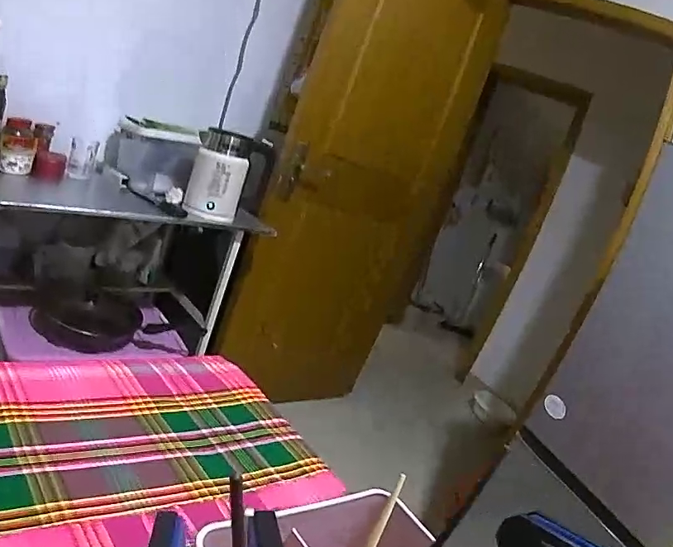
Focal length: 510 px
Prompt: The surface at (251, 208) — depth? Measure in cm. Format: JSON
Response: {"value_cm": 154.6}

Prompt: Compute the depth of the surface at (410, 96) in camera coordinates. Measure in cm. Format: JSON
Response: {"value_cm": 171.8}

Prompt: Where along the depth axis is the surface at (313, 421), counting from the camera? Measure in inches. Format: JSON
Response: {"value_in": 77.5}

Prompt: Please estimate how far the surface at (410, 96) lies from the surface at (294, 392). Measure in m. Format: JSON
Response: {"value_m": 1.238}

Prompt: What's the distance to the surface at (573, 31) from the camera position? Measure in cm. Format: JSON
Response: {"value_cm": 272.5}

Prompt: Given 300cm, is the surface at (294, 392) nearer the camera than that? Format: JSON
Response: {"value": true}

